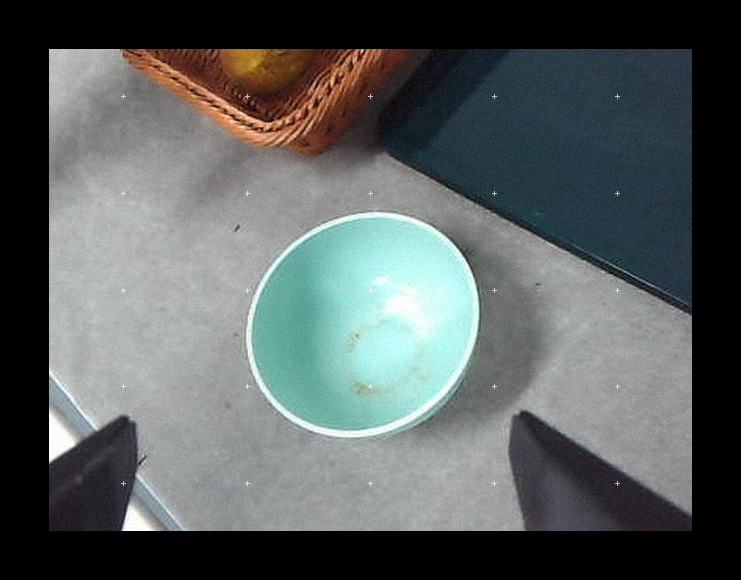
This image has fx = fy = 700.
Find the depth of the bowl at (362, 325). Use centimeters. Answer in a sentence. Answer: The bowl at (362, 325) sits about 40.8 centimetres away.
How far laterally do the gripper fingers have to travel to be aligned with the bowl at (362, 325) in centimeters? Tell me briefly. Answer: Just about 2.3 centimetres to the right.
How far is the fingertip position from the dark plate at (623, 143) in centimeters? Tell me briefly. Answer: Around 34.0 centimetres, I'd say.
